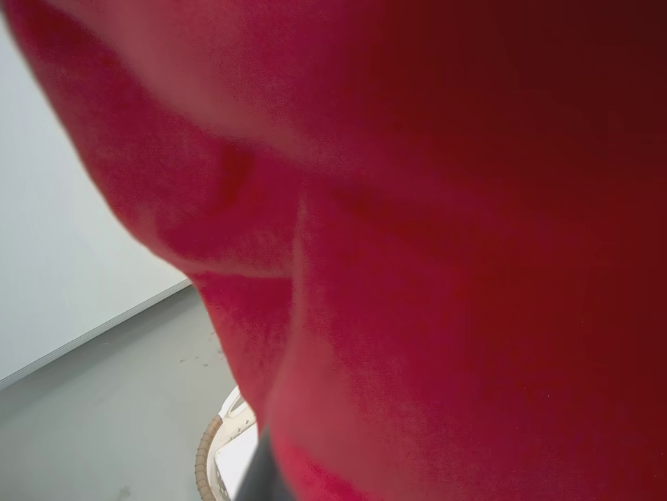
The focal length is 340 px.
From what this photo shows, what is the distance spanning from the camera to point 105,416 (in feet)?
1.68

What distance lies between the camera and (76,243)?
459 mm

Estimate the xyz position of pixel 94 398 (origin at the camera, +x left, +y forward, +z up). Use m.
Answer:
(0.375, 0.531, -0.232)

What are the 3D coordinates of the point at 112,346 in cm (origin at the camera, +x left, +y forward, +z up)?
(39.0, 60.2, -17.1)

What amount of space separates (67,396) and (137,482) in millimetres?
195

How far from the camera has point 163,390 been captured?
0.55 meters

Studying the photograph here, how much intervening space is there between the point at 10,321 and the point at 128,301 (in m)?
0.15

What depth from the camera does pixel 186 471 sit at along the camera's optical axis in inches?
18.13

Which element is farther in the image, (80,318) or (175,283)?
(175,283)

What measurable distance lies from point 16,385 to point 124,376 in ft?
0.52

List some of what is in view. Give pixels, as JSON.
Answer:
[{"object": "basket", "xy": [202, 455]}]

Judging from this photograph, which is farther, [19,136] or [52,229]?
[52,229]

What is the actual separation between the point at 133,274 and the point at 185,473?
0.993 feet

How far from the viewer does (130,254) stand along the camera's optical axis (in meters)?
0.53

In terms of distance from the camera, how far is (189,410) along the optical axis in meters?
0.53

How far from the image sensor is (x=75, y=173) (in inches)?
16.44

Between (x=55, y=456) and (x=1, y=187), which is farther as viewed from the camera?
(x=55, y=456)

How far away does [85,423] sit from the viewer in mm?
500
